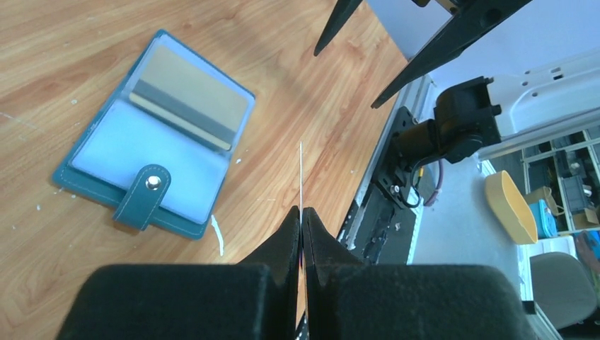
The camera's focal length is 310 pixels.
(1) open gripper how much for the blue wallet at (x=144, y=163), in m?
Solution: 0.104 metres.
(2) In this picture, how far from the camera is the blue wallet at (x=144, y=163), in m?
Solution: 0.220 metres.
